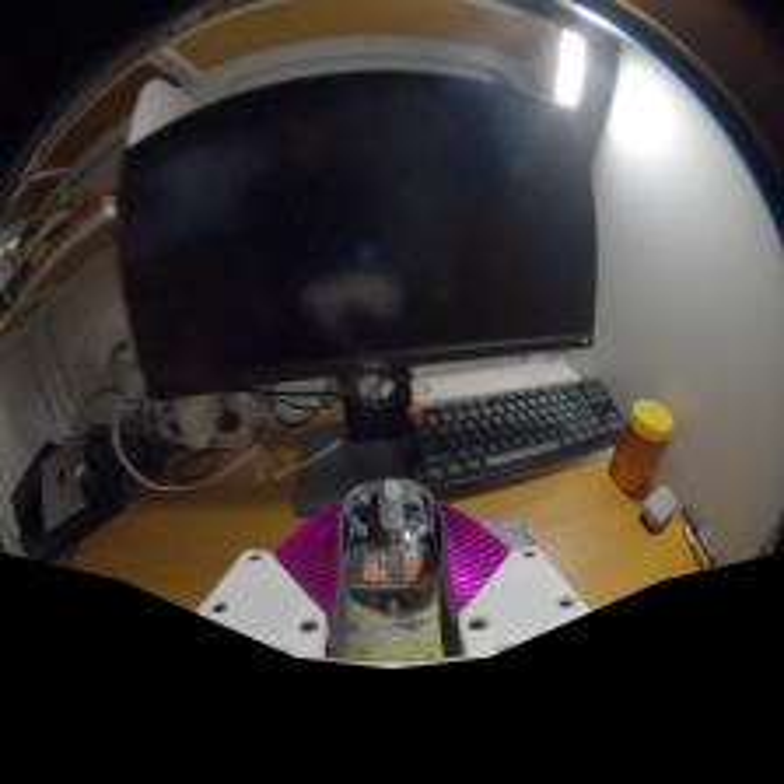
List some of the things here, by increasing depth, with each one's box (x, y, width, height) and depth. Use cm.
black computer monitor: [119, 74, 476, 325], 23.5 cm
black keyboard: [413, 378, 210, 108], 39.7 cm

